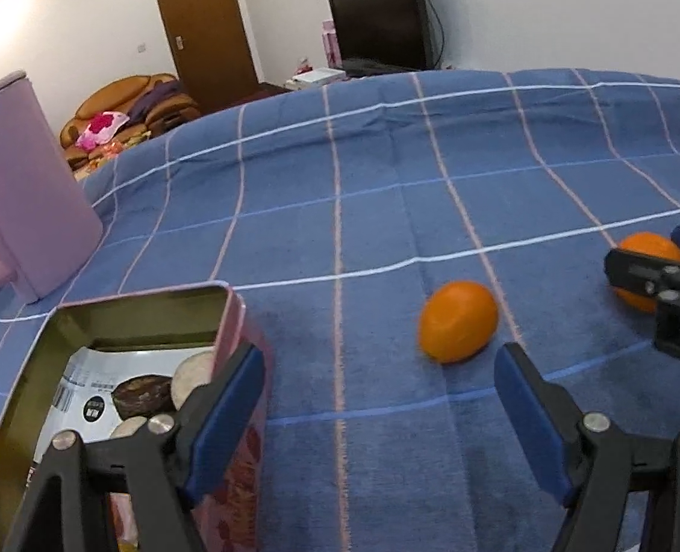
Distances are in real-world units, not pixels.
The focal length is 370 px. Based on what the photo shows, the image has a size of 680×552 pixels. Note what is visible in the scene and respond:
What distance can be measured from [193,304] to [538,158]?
0.947 ft

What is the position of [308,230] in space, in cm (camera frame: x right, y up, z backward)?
(-2.3, 3.3, -26.5)

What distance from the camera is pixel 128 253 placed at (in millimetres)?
304

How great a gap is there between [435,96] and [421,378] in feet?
0.847

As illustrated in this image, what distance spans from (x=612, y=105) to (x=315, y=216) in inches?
12.35

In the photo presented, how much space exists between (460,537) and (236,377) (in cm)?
9.8

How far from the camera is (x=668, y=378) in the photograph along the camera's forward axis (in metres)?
0.117

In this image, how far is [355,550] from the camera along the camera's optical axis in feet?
0.362

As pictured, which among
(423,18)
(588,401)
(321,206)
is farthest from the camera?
(423,18)

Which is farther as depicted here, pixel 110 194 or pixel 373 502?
pixel 110 194

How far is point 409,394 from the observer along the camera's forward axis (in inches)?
6.13

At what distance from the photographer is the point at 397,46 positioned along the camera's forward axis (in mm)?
1417

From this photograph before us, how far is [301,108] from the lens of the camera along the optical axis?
326mm

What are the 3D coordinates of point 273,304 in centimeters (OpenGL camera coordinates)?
(-4.0, -1.7, -21.7)

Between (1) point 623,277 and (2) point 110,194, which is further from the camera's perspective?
(2) point 110,194

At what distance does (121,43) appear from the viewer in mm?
2815

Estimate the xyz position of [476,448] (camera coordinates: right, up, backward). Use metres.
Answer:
(0.053, -0.071, -0.130)

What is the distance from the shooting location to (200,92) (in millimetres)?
3607

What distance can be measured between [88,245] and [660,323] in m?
0.446

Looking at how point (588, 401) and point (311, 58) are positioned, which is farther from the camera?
point (311, 58)

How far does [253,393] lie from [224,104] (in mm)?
4446

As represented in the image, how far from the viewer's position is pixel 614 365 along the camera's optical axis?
135 millimetres

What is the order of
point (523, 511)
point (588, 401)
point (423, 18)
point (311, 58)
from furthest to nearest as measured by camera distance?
point (311, 58) → point (423, 18) → point (588, 401) → point (523, 511)
